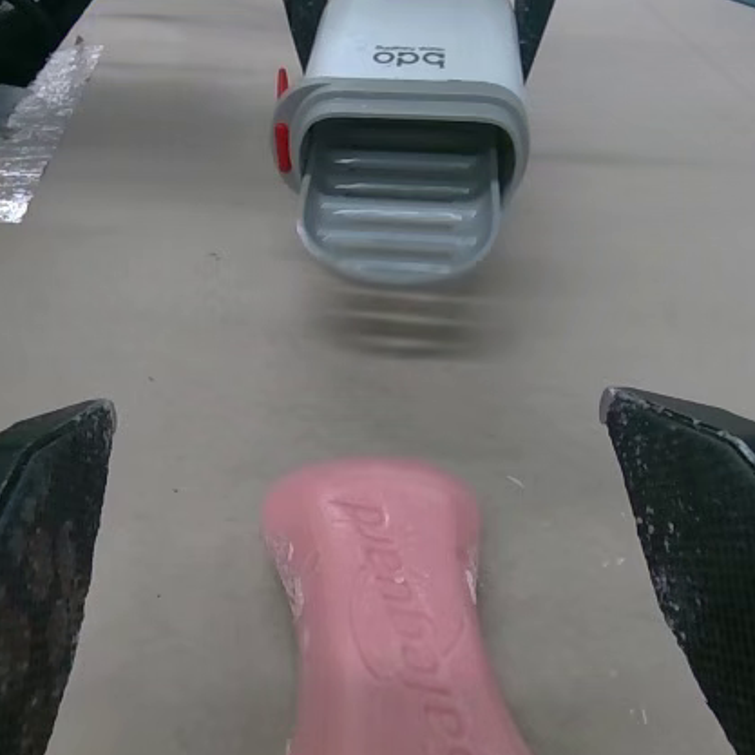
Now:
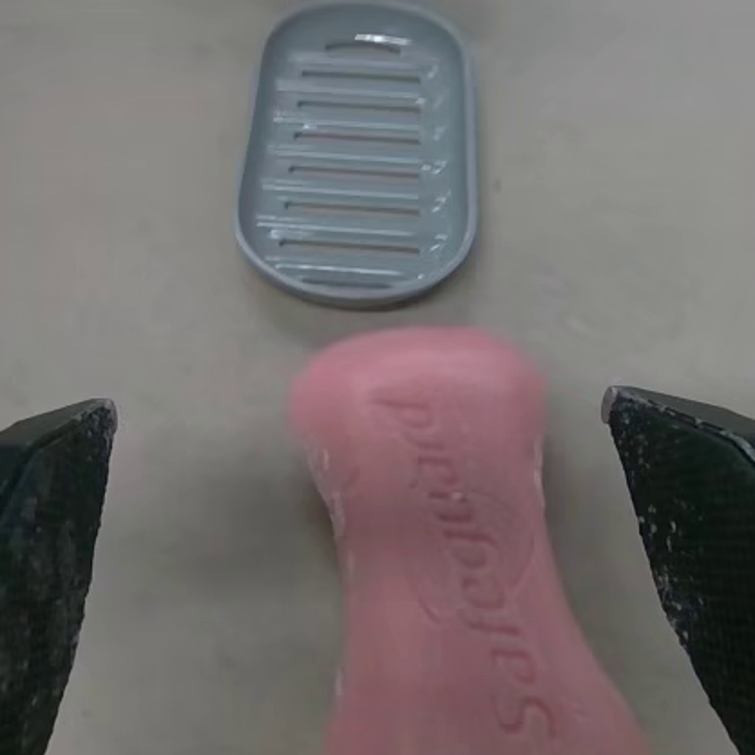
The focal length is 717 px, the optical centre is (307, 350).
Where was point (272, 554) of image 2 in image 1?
[235, 646]
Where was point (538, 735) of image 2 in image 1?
out of view
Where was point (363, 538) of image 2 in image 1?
[317, 613]
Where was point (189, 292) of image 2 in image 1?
[182, 431]
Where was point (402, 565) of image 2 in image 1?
[350, 633]
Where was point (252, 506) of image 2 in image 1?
[221, 603]
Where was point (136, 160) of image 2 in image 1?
[149, 331]
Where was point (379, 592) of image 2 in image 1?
[329, 658]
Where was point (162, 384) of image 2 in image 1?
[151, 500]
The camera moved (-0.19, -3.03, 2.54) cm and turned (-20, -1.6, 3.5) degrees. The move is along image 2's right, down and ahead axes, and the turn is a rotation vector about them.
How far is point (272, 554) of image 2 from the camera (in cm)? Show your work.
Match in image 1: (235, 646)
Lens distortion: small
Corrected for the turn = (235, 646) rotated by (20, 1.6, -3.5) degrees = (269, 383)
Shift in y = 383 − 554 = -171 px
Pixels from centre = 383 − 350 = 33 px
Depth = (focal length × move down − pixels from centre × move ahead) / shift = (717 × (-3.03) − 33 × 2.54) / (-171) = (-2172.51 − 83.82) / (-171) = -2256.33 / (-171) = 13.2 cm
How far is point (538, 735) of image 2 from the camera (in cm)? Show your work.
Match in image 1: out of view, so can't triangulate
Depth ≈ 9.9 cm
